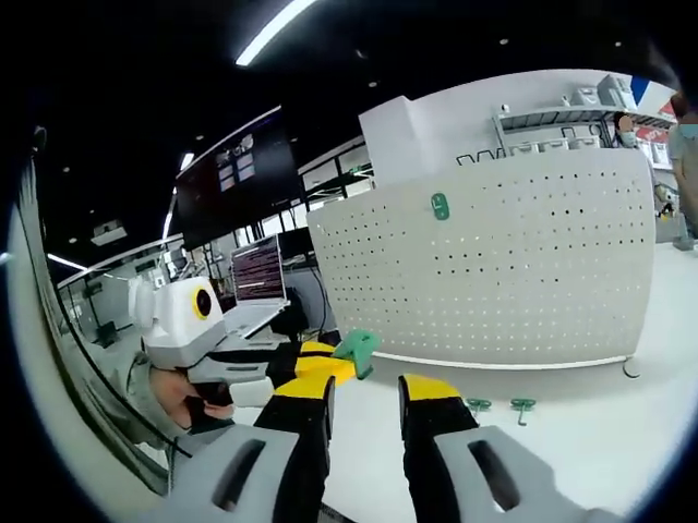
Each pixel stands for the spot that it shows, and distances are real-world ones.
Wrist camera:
Any idea how far the spot at pixel (x=384, y=375) is from the spot at pixel (x=514, y=380)? A rough figure will do. 27 cm
whether the spot at pixel (x=206, y=292) is farther from the viewer than the spot at pixel (x=514, y=380)
(Y/N) N
Given 87 cm, is the spot at pixel (x=384, y=375) nearer the camera than that? (Y/N) Y
How far is the spot at pixel (x=353, y=369) from me, looking through this camera? A rough figure will do. 15 cm
Which one is less deep in the scene, the spot at pixel (x=446, y=157) or the spot at pixel (x=560, y=246)? The spot at pixel (x=560, y=246)
In three-dimensional space, how far apart are the spot at pixel (x=260, y=144) and the spot at pixel (x=560, y=246)? A rough figure will do. 81 cm
What is the distance between the camera and the spot at pixel (x=260, y=144)? A rough figure will do. 61 cm
Compute the norm of the vector from the spot at pixel (x=446, y=157) to the spot at pixel (x=206, y=292). A rough figure will do. 291 cm
